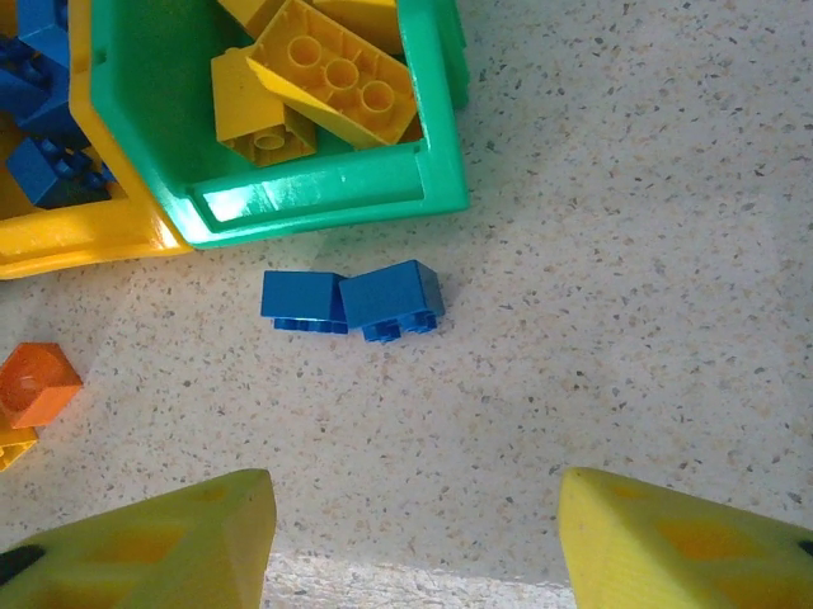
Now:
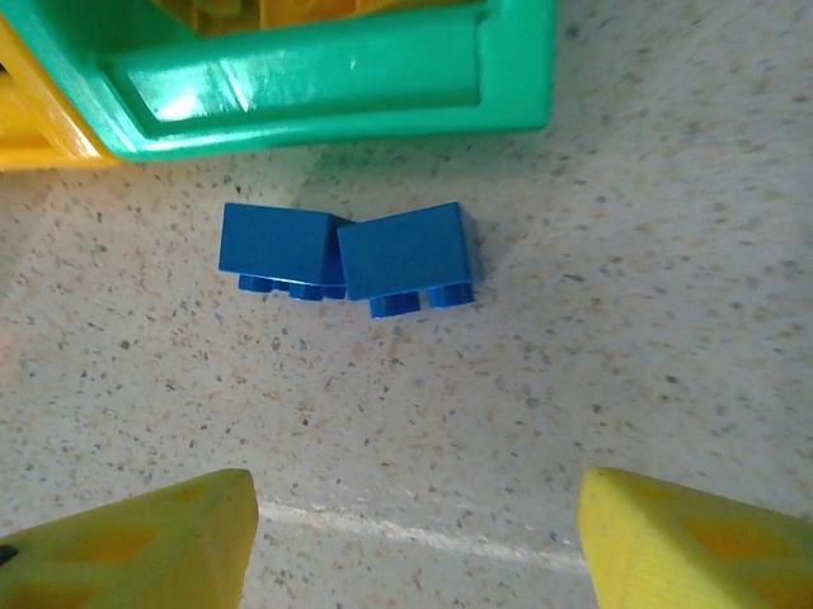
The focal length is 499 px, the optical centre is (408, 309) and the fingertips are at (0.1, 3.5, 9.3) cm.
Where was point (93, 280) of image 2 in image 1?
[164, 337]
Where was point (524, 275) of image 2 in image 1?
[471, 308]
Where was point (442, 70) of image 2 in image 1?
[398, 180]
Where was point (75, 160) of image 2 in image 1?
[161, 250]
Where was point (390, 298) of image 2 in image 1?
[378, 326]
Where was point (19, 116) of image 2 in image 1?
[129, 224]
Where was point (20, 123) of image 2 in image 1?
[129, 229]
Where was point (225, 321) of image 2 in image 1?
[262, 359]
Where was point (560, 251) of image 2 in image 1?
[495, 290]
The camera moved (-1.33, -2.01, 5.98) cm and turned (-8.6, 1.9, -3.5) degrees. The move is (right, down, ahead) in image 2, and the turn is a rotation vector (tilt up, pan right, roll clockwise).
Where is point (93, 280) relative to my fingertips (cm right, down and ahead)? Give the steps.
Same point in image 1: (164, 337)
Lens distortion: small
With the camera's turn undone = (164, 337) rotated by (8.6, -1.9, 3.5) degrees = (143, 246)
Disparity in x = 143 - 93 = 50 px
Pixels from centre = 143 - 408 = -265 px
Depth = (focal length * move right - pixels from centre * move ahead) / disparity = (499 * (-1.33) - (-265) * 5.98) / 50 = (-663.67 - (-1584.7)) / 50 = 921.03 / 50 = 18.4 cm
Right of the camera ~ -11.8 cm
Down from the camera ~ -1.1 cm
Offset = (right, down, depth) - fingertips = (-11.8, -1.1, 18.4) - (0.1, 3.5, 9.3) = (-11.9, -4.6, 9.1) cm
Between the fingers? no
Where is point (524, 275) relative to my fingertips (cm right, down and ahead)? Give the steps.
Same point in image 1: (471, 308)
Lens distortion: small
With the camera's turn undone = (471, 308) rotated by (8.6, -1.9, 3.5) degrees = (457, 236)
Disparity in x = 457 - 524 = -67 px
Pixels from centre = 457 - 408 = 49 px
Depth = (focal length * move right - pixels from centre * move ahead) / disparity = (499 * (-1.33) - 49 * 5.98) / (-67) = (-663.67 - 293.02) / (-67) = -956.69 / (-67) = 14.3 cm
Right of the camera = (x - centre x) * depth / focal length = (524 - 408) * 14.3 / 499 = 3.3 cm
Down from the camera = (y - centre y) * depth / focal length = (275 - 309) * 14.3 / 499 = -1.0 cm
Offset = (right, down, depth) - fingertips = (3.3, -1.0, 14.3) - (0.1, 3.5, 9.3) = (3.2, -4.5, 5.0) cm
Between the fingers? no
